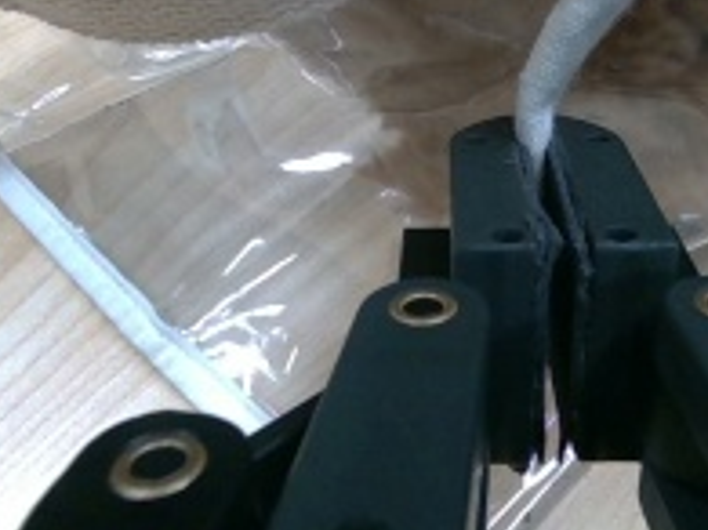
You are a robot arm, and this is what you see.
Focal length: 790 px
Q: Range to the spot at pixel column 9, row 480?
A: about 20.7 centimetres
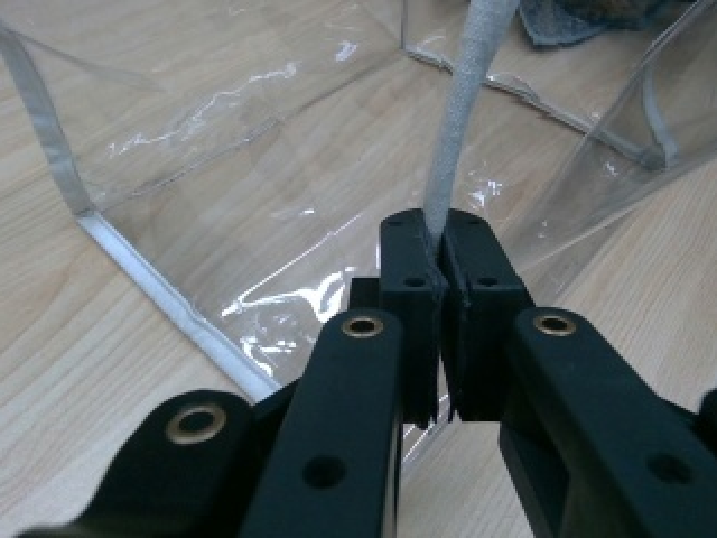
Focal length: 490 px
Q: Range to the spot at pixel column 272, row 301?
A: about 22.1 centimetres
